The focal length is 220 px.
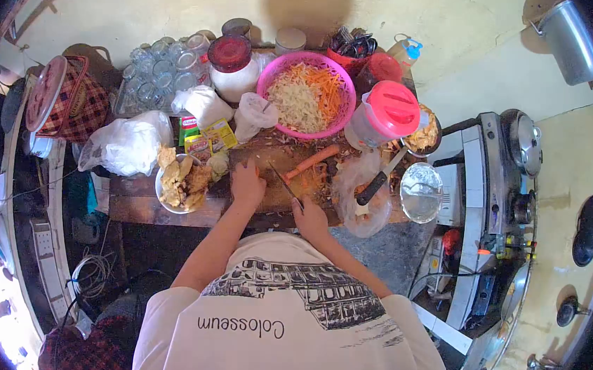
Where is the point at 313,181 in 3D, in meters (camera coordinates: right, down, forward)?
(0.046, -0.010, 0.583)

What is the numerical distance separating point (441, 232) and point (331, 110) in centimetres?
137.9

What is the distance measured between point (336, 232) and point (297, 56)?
3.414 feet

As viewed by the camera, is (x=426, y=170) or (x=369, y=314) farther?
(x=426, y=170)

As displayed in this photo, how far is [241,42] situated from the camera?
0.406 metres

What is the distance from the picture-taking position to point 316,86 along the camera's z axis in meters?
0.560

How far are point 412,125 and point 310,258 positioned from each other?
35.1cm

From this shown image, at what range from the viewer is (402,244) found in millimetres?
1393

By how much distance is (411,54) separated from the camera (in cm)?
49.1

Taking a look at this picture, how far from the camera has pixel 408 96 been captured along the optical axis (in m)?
0.392

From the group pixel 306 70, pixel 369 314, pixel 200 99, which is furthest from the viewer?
pixel 306 70

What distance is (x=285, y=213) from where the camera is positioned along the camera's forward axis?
57.5cm

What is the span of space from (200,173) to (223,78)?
0.815 ft

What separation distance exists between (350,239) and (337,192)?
0.853 metres

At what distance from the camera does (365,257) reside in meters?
1.349

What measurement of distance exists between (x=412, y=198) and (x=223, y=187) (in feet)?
1.956

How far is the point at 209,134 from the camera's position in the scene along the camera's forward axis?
21.61 inches

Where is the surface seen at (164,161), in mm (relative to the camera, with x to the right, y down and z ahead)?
(-348, -60, 490)

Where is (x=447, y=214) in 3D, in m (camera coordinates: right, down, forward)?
(1.119, 0.225, 1.301)

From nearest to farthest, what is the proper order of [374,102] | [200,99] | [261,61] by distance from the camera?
[374,102] < [200,99] < [261,61]

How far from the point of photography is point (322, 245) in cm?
44.9

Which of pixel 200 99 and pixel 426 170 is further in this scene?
pixel 426 170
